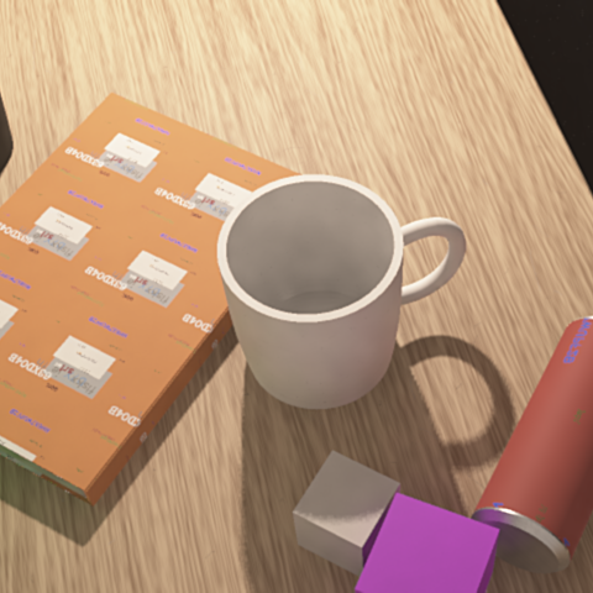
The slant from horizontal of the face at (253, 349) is 87 degrees.
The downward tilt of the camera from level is 54 degrees.
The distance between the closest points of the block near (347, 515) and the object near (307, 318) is 4.3 cm.
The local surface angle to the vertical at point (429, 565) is 90 degrees.
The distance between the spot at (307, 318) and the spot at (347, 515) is 9.9 cm.
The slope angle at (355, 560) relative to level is 90 degrees.
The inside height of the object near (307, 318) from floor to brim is 9.3 cm.
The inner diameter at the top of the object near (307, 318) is 8.6 cm.
